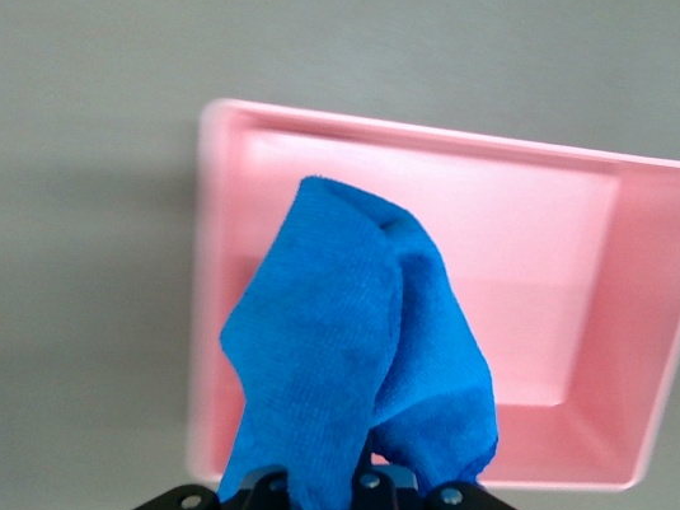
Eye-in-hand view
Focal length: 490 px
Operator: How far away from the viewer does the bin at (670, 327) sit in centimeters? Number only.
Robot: 32.9
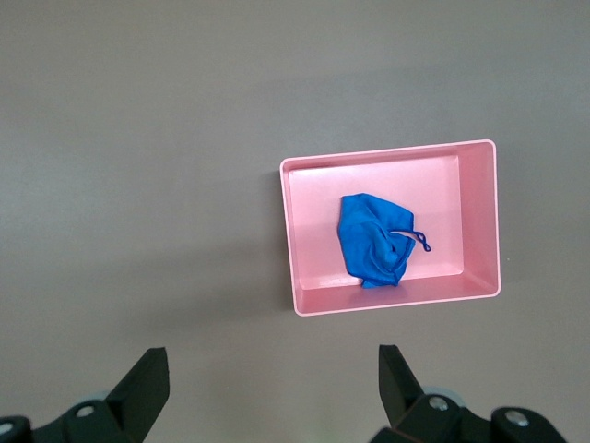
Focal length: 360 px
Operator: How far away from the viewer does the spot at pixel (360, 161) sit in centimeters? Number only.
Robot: 60.6
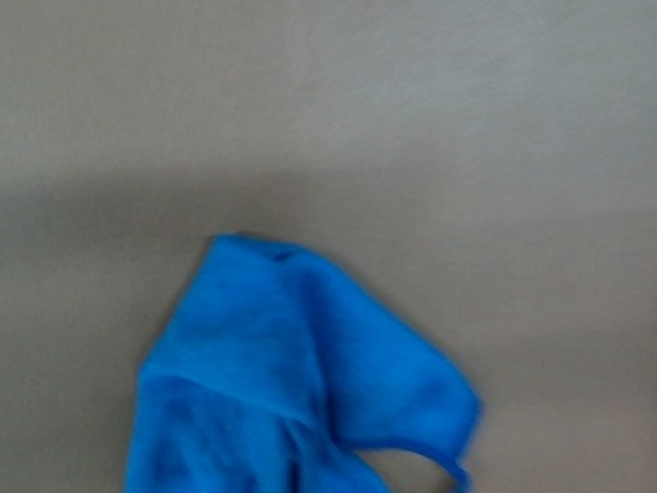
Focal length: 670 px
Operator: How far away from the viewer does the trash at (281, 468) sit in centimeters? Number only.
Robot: 23.5
